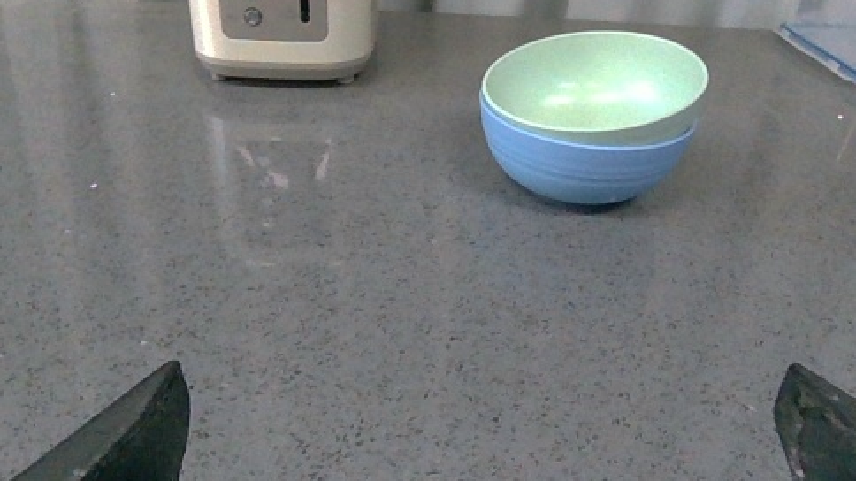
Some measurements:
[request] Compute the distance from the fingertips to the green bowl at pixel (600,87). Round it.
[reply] 42 centimeters.
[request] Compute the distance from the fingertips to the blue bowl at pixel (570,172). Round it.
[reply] 32 centimeters.
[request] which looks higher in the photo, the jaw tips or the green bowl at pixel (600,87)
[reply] The green bowl at pixel (600,87).
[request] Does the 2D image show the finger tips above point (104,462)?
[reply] Yes.
